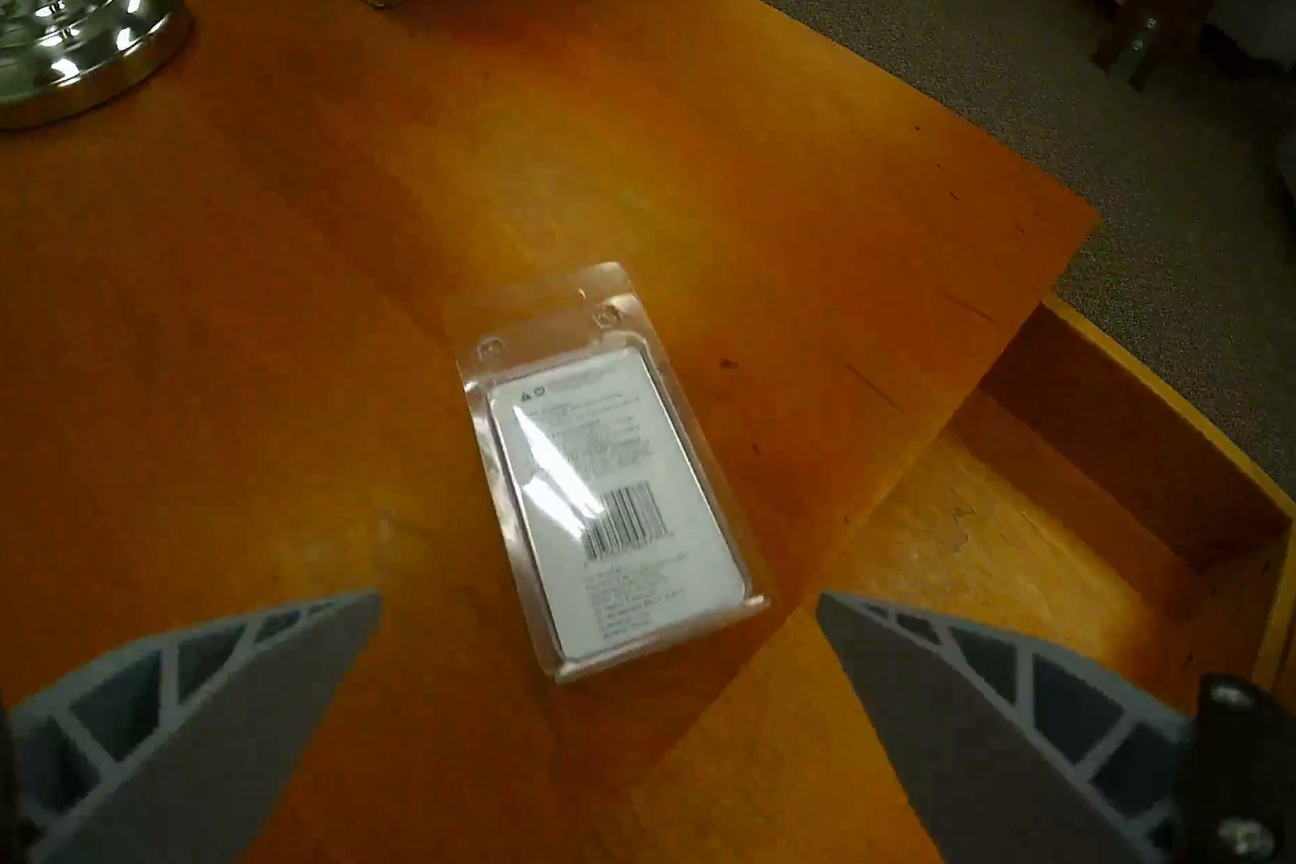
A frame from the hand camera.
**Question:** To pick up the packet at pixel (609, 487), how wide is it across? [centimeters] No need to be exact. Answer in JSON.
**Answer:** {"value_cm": 7}

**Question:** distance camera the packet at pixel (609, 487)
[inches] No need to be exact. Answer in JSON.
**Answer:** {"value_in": 8}

